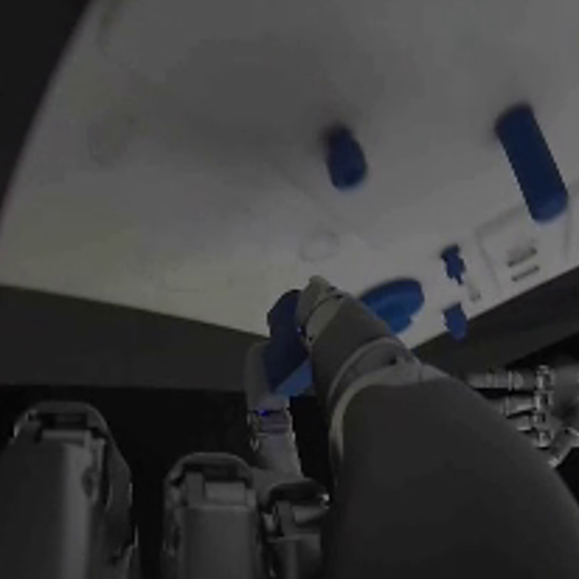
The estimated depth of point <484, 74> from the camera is 4.6 in.
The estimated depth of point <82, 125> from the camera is 4.6 in.
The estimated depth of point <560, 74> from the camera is 4.6 in.
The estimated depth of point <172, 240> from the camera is 6.9 in.
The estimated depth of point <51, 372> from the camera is 9.3 in.
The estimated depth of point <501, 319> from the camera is 16.5 in.
